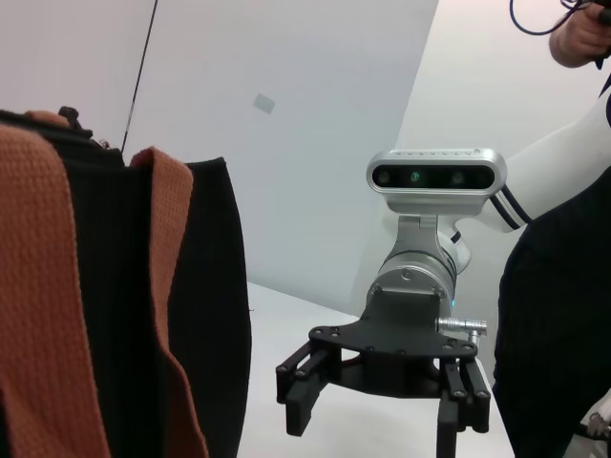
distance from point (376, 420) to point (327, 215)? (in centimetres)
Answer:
40.2 cm
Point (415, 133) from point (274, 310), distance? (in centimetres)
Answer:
106.4 cm
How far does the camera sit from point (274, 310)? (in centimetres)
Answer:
78.1 cm
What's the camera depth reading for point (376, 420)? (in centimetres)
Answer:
53.0 cm
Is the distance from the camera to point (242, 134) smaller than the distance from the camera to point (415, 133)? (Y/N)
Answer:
Y
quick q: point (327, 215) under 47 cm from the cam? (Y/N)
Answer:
N
